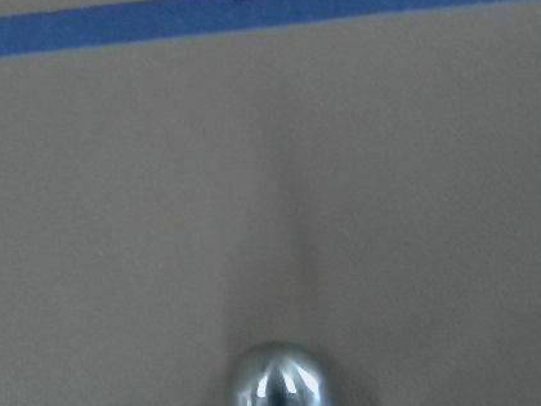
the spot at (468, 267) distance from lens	15.4 centimetres
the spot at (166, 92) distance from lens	14.9 centimetres
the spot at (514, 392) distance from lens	15.7 centimetres
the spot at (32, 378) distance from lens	15.4 centimetres
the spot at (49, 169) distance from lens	15.0 centimetres
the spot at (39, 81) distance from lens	14.8 centimetres
